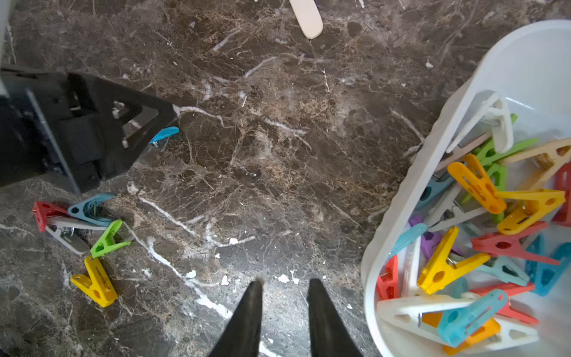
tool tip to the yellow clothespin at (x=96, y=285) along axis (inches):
3
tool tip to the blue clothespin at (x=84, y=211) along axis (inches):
5
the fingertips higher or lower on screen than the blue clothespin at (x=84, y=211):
lower
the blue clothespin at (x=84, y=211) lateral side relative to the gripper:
left
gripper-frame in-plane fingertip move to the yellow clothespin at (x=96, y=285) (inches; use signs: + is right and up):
[-8, -4]
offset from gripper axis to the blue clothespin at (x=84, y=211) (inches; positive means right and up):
[-9, -2]
